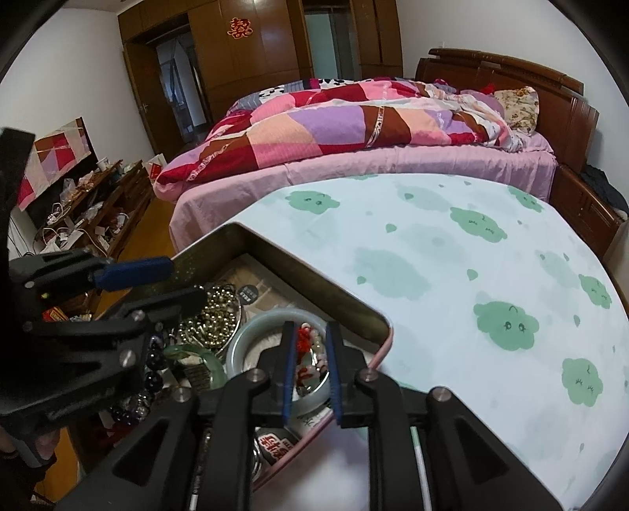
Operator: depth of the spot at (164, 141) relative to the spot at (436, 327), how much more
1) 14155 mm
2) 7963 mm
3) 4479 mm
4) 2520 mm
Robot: 4)
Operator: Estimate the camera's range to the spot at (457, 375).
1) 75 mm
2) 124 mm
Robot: 2)
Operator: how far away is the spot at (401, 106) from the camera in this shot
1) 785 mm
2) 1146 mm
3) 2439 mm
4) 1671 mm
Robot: 1)
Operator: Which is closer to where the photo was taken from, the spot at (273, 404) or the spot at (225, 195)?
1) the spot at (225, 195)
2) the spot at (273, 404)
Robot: 2)
